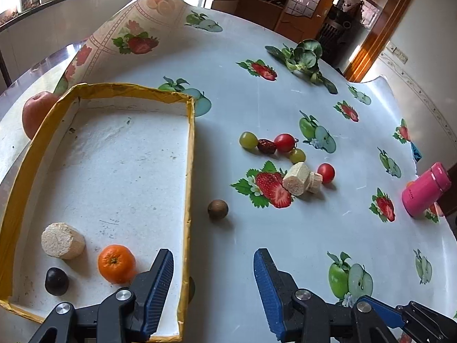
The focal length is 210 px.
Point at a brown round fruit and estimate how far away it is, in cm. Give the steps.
Location: (218, 210)
Edges: (208, 213), (228, 207)
Apparent span = sqrt((228 - 208)**2 + (213 - 207)**2) = 21 px
Physical span ~ 2.2 cm
Distance = focal length * physical span / apparent span = 210 * 2.2 / 21 = 22.0 cm
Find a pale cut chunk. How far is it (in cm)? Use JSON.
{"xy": [63, 240], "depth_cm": 15.6}
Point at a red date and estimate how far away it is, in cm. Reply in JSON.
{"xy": [267, 146], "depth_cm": 29.1}
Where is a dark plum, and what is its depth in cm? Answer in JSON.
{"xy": [56, 281], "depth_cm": 14.5}
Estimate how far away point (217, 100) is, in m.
0.320
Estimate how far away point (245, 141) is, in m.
0.286
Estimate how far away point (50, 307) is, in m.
0.145
